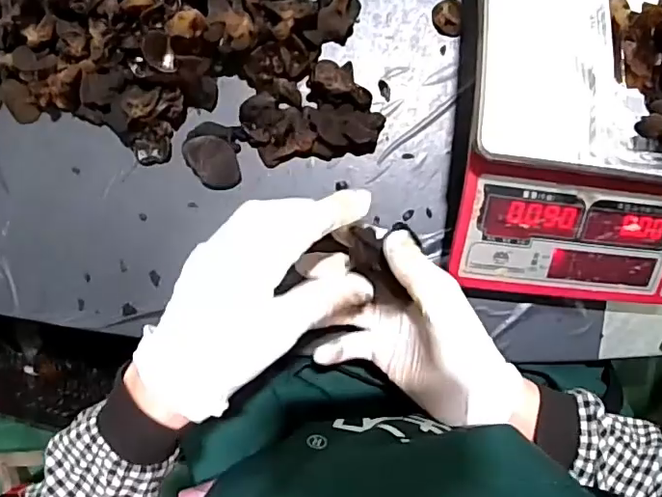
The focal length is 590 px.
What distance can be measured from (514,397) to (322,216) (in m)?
0.166

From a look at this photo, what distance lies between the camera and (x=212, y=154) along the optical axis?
0.423m

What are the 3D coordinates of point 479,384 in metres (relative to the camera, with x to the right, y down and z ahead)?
(0.091, 0.083, 0.346)

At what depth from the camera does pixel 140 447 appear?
325 millimetres

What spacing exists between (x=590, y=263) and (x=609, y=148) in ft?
0.309

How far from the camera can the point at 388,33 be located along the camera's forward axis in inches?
17.13

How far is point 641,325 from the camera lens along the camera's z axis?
0.439 meters

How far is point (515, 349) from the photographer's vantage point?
44.2cm

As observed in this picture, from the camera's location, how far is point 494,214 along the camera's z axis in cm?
38.1

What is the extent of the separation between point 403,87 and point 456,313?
184 millimetres

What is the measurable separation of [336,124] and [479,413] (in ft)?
0.722

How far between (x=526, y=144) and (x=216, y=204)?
0.782 ft

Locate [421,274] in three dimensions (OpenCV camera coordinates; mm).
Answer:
(53, 16, 343)

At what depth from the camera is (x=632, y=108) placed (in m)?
0.325

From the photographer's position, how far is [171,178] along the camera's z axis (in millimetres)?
451

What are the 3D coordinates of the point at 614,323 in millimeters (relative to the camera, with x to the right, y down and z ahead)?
(232, 68, 441)

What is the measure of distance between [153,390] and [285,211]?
4.97 inches

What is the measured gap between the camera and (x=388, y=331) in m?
0.398
